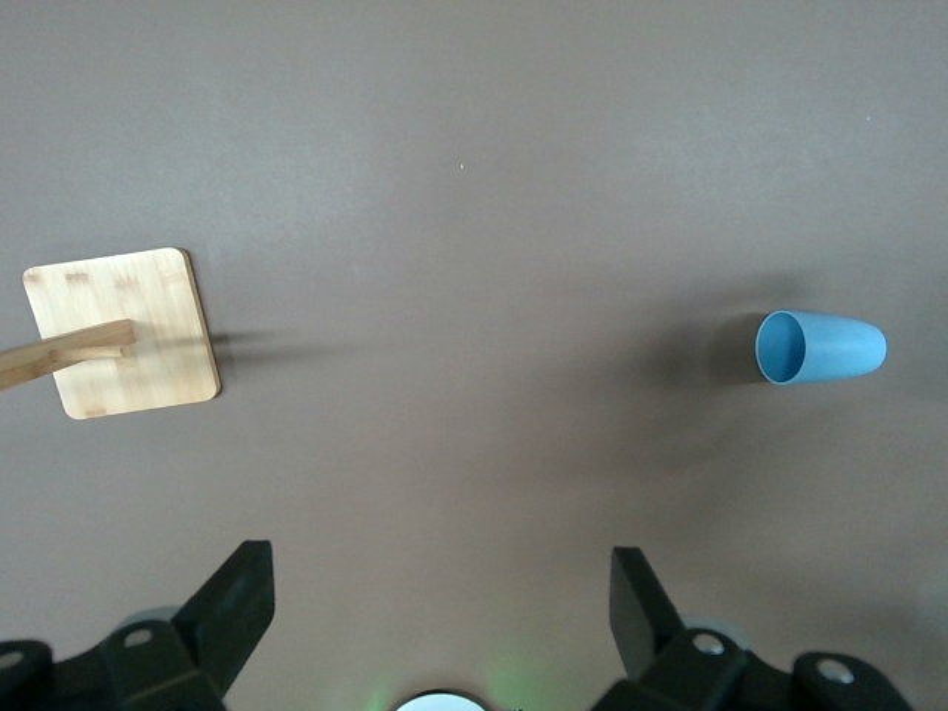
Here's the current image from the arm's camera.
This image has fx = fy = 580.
the cup @ <805, 347> grasp width: 0.071 m.
